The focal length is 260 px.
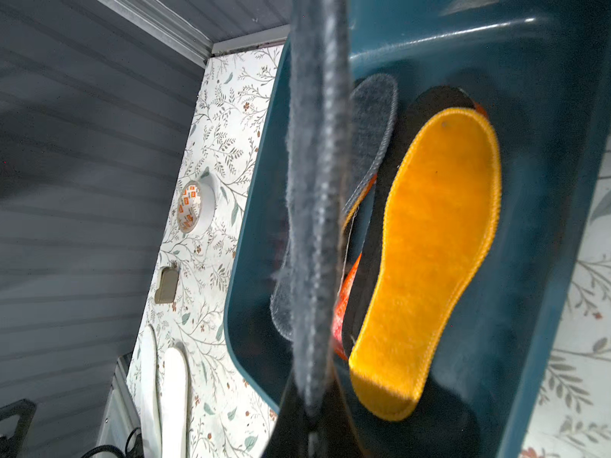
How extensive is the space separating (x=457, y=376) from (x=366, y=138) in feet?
0.627

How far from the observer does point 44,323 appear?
1.811ft

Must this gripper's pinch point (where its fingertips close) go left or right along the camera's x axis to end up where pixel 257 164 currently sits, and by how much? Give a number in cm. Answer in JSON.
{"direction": "left", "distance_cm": 5.5}

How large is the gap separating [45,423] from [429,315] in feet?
2.833

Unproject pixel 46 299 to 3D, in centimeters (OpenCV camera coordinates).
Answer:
(-52.2, 13.3, 54.3)

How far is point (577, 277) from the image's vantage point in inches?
6.20

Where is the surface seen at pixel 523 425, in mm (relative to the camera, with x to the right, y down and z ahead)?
(102, 86, 118)

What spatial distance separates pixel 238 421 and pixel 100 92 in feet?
1.940

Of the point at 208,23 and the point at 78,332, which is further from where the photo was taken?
the point at 78,332

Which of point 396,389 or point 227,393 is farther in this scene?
point 227,393

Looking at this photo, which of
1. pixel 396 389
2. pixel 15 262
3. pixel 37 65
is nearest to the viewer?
pixel 396 389

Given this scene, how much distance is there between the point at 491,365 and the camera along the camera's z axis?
176 mm

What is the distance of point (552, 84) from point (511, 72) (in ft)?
0.094

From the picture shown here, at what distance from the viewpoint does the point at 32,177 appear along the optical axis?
478 millimetres

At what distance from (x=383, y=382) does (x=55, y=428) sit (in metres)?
0.824

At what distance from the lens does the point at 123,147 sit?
0.553 m

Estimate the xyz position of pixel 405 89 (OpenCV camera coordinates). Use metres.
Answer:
(0.096, -0.124, 0.238)

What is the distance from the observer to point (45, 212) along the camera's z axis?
0.503 metres

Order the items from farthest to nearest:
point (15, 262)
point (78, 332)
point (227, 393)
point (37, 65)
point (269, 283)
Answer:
point (78, 332) → point (15, 262) → point (37, 65) → point (227, 393) → point (269, 283)

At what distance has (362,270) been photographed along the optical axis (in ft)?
0.715

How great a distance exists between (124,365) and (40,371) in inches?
5.74

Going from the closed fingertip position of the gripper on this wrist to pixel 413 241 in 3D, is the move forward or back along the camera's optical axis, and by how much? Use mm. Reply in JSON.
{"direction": "forward", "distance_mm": 96}

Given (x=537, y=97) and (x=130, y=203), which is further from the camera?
(x=130, y=203)

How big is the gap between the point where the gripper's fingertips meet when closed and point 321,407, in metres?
0.024

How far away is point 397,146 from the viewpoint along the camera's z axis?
0.208m

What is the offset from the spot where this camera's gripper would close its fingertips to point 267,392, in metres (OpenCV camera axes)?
(-0.037, 0.084, 0.132)

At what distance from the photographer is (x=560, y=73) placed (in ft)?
0.537
